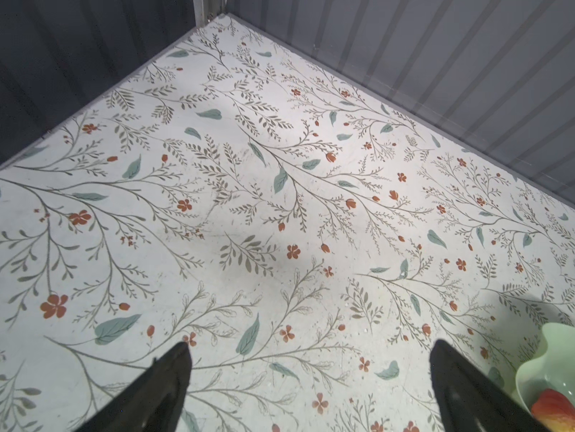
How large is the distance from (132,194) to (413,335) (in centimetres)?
33.6

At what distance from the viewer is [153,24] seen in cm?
40.5

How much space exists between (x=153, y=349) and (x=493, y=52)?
1.875 ft

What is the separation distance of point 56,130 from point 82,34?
0.127 meters

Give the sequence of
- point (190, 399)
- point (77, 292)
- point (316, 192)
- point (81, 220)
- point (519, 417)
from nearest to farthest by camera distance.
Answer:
point (519, 417) < point (190, 399) < point (77, 292) < point (81, 220) < point (316, 192)

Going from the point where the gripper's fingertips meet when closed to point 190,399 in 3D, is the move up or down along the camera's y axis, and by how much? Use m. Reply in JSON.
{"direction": "down", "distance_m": 0.088}

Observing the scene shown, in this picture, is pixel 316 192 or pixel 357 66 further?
pixel 357 66

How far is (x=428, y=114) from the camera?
0.461 metres

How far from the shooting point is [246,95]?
369mm

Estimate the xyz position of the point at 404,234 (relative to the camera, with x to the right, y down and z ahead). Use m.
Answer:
(0.160, 0.024, 0.314)

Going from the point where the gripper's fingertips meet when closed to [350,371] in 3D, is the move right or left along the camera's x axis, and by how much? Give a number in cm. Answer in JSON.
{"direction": "right", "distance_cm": 5.4}

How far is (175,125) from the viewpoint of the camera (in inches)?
12.66

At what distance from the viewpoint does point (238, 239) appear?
27.1 centimetres

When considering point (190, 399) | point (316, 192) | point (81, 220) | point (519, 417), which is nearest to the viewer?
point (519, 417)

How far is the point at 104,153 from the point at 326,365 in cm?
31.4

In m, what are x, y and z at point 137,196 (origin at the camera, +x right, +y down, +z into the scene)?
(-0.156, -0.019, 0.272)

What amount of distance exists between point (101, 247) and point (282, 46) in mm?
409

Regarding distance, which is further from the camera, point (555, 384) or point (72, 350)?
point (555, 384)

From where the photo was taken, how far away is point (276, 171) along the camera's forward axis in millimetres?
320

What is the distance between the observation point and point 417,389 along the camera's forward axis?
0.235 m

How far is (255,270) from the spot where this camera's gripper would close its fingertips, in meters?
0.171

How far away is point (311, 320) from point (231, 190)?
0.535ft

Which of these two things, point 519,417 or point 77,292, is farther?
point 77,292

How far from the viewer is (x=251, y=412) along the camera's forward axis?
0.207 metres

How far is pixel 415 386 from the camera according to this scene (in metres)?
0.236

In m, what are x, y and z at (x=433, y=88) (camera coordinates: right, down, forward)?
(0.272, -0.221, 0.424)

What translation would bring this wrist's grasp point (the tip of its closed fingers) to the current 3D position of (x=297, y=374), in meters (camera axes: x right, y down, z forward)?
(0.001, 0.086, 0.130)
